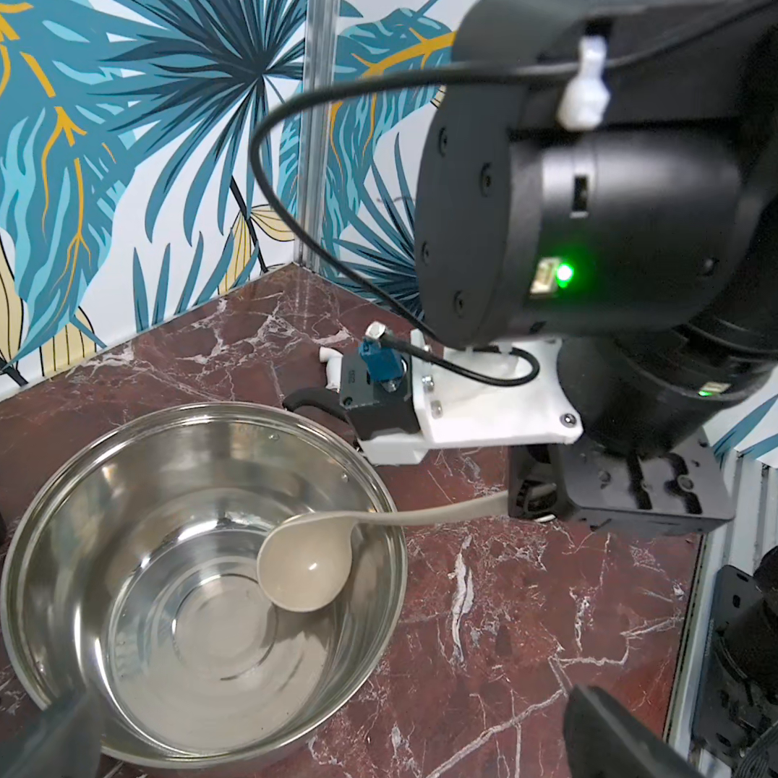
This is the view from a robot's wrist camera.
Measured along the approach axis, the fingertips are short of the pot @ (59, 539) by 210 mm.
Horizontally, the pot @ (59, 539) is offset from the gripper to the left.
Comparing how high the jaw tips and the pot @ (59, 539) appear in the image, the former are lower.
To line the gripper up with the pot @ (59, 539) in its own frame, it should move 191 mm to the left and 129 mm down.
